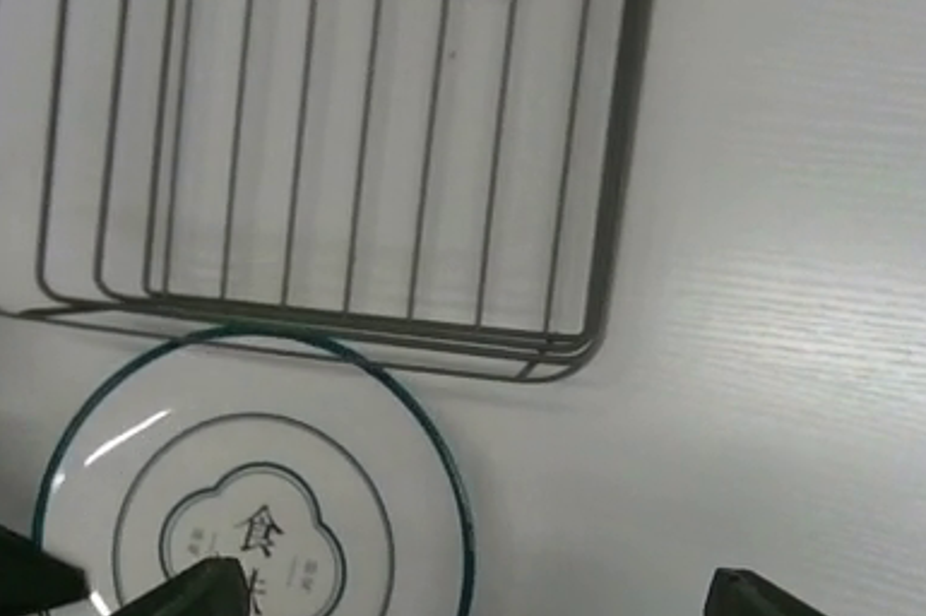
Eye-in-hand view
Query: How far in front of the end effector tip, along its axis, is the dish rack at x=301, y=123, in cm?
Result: That'd be 31.3 centimetres.
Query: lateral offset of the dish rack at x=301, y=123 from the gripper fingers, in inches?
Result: 3.1 inches left, approximately.
